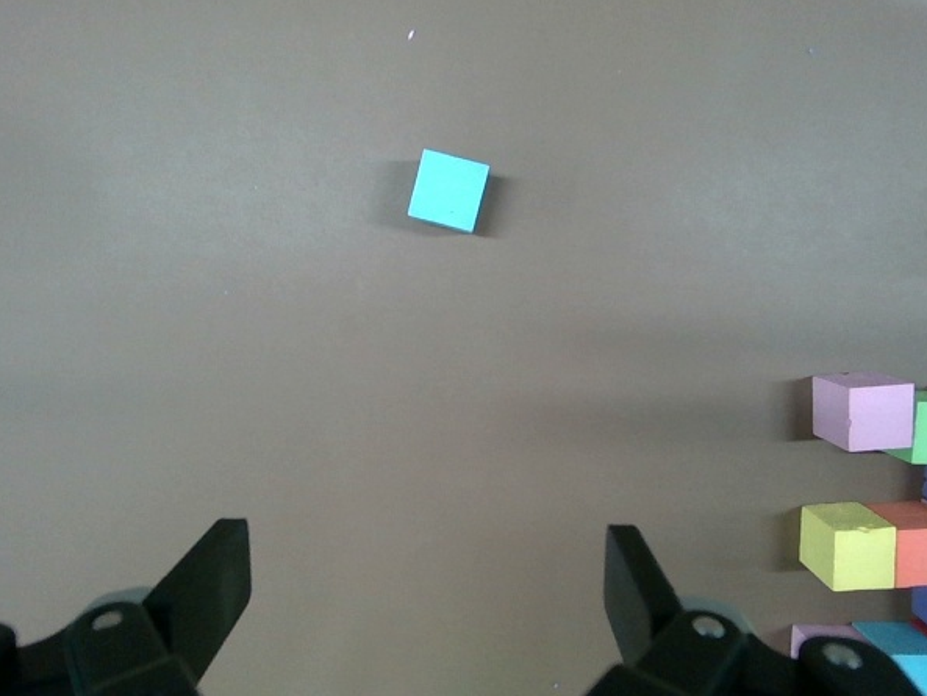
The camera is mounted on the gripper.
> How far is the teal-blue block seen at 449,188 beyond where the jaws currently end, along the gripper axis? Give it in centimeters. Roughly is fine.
38
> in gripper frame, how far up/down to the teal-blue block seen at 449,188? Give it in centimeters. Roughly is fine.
up by 15
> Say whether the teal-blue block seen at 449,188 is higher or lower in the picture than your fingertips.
higher
